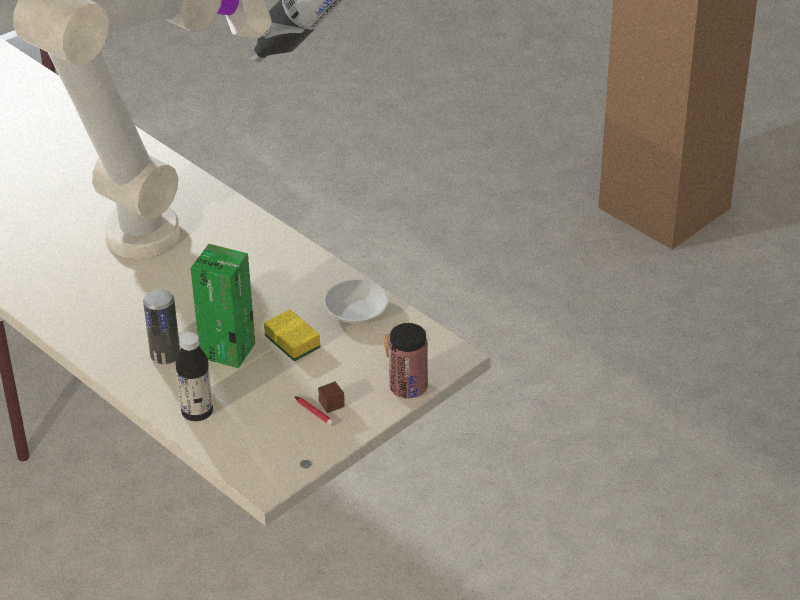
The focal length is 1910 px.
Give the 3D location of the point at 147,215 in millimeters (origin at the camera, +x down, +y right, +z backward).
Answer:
(-154, -460, -3482)

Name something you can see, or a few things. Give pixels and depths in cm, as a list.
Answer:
- bowl [356, 300]: 344.1 cm
- sponge [292, 335]: 332.9 cm

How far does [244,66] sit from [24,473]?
68.23 inches

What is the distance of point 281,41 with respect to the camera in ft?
12.185

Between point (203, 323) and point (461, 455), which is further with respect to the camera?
point (461, 455)

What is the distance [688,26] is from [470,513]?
128.8 cm

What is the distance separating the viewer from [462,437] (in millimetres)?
4509

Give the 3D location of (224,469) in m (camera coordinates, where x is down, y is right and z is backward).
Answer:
(0.278, -0.287, -3.128)

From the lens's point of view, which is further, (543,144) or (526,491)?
(543,144)

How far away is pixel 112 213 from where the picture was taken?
359.2 cm

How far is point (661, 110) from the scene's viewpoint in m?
4.802

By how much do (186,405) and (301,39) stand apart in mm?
878

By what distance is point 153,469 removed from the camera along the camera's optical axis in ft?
14.571

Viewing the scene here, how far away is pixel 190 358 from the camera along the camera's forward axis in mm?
3134

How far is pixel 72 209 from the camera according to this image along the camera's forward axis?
366.0cm

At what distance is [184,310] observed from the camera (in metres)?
3.431

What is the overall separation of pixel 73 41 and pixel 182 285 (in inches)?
21.64

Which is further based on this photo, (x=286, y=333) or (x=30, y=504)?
(x=30, y=504)
